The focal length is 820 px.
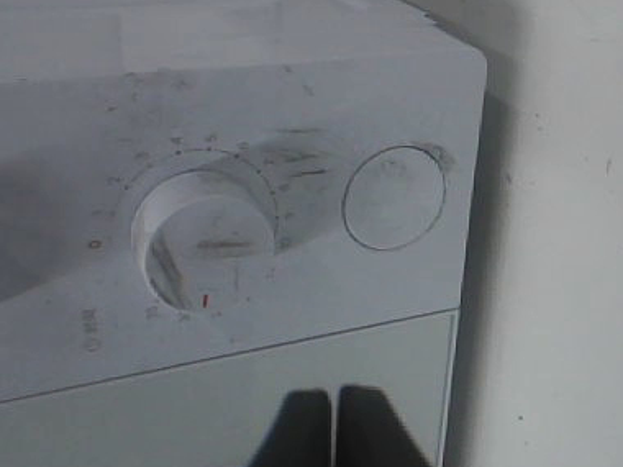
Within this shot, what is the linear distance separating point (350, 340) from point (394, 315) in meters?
0.02

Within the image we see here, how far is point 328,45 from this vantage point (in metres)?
0.24

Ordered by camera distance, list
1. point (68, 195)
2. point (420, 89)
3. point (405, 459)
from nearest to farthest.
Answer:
point (405, 459), point (68, 195), point (420, 89)

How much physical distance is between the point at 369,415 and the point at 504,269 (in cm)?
19.0

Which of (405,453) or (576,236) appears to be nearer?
(405,453)

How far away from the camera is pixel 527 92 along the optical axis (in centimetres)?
25.9

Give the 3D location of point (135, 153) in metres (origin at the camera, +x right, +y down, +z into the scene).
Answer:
(-0.047, -0.021, 0.218)

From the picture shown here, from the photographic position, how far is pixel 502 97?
27.2 centimetres

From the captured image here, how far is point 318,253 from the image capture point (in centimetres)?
25.2

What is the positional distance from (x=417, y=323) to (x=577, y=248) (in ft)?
0.20

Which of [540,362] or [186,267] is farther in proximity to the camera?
[540,362]

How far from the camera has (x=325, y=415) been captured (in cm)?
10.6

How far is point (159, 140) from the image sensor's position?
0.22m

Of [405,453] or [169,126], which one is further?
[169,126]

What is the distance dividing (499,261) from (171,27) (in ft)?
0.45

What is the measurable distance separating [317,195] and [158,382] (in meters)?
0.07

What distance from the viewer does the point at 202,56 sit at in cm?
22.5

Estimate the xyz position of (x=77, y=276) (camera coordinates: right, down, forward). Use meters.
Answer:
(-0.064, 0.012, 0.227)

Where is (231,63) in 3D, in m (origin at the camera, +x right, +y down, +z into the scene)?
(-0.021, -0.046, 0.221)

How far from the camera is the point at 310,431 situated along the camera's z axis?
101mm

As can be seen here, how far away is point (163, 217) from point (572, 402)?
14.2 centimetres

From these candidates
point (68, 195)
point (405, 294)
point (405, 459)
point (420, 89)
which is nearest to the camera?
point (405, 459)

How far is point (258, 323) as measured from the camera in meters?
0.26
